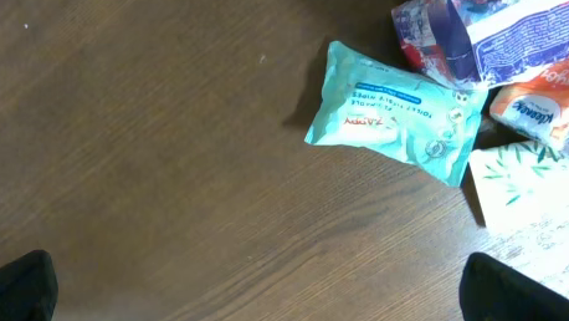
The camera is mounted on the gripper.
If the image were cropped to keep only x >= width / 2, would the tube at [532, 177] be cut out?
No
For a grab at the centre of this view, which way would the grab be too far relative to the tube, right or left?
Left
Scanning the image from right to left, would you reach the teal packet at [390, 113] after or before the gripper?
Before
